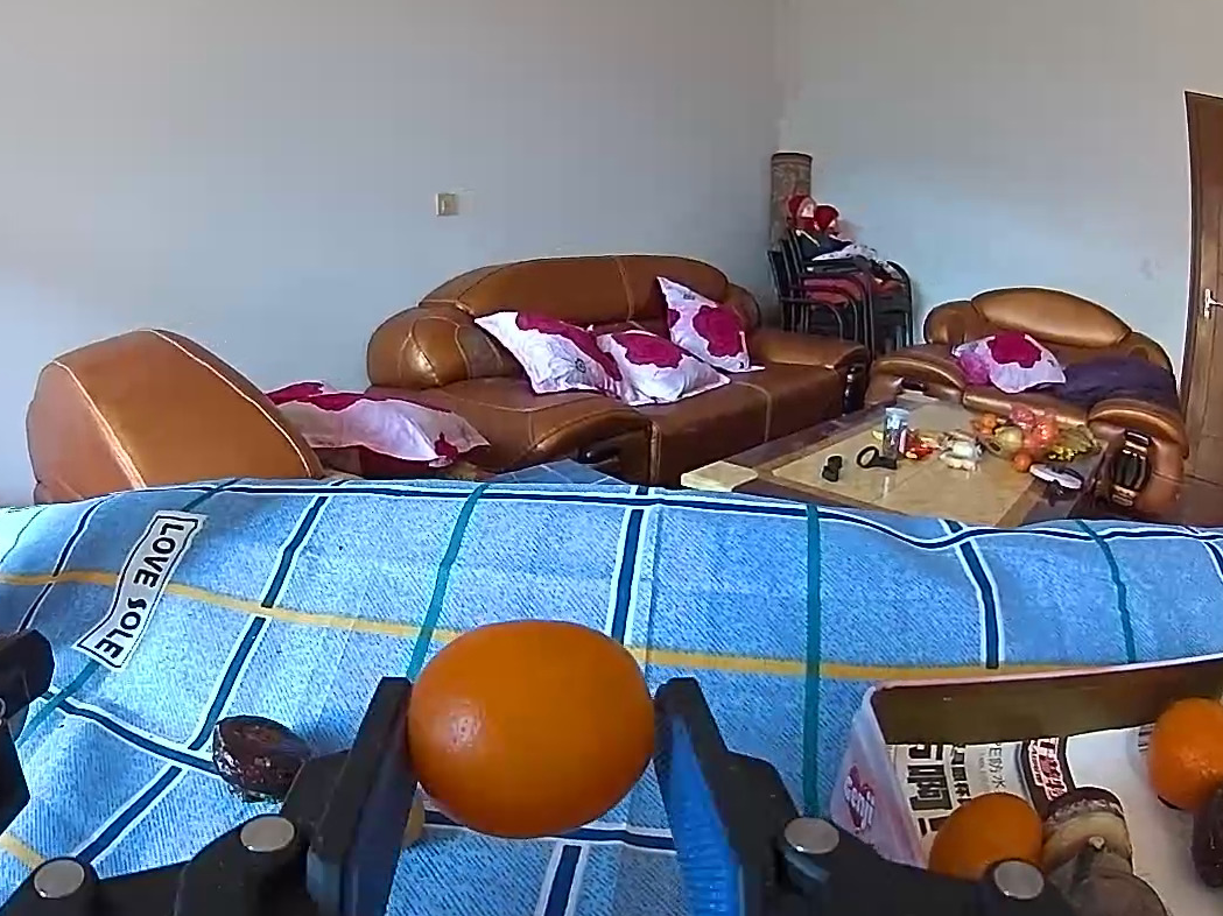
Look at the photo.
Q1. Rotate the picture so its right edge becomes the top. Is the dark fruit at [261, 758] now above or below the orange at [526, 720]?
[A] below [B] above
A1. [A]

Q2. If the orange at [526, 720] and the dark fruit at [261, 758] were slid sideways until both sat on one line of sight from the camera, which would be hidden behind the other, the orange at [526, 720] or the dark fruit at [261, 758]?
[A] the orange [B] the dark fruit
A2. [B]

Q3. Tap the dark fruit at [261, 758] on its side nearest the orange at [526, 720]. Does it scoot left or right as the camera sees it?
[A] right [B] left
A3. [B]

